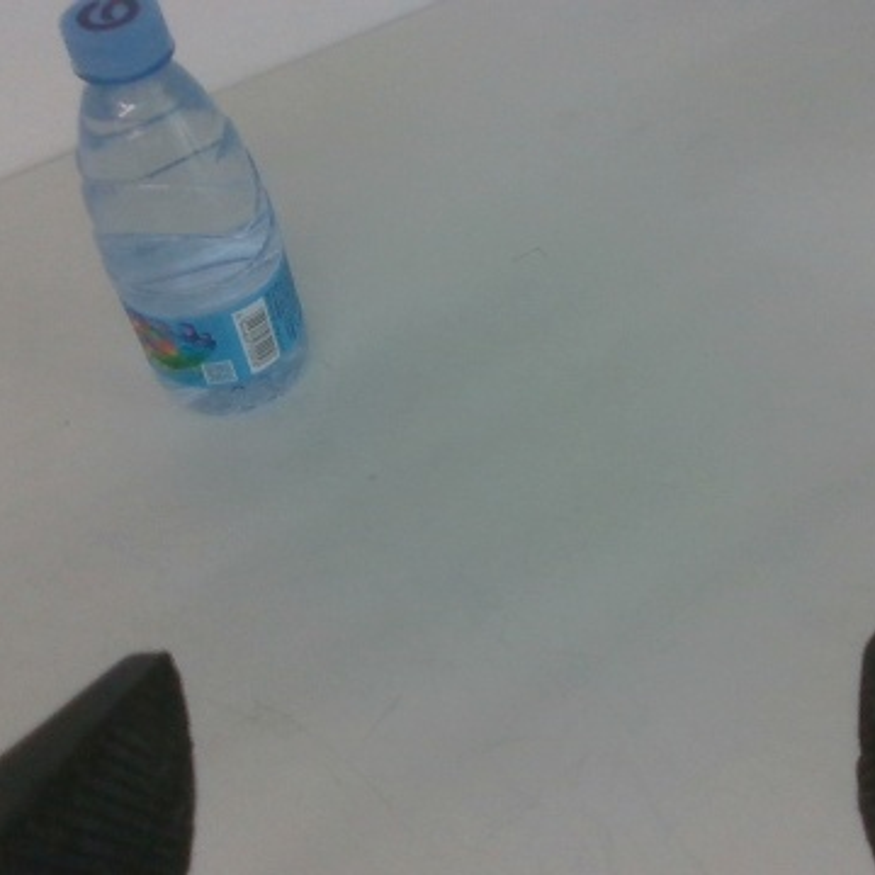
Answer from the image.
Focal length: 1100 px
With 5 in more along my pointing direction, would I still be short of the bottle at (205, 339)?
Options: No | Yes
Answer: Yes
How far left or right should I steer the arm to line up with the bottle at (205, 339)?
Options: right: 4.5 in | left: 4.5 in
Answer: left: 4.5 in
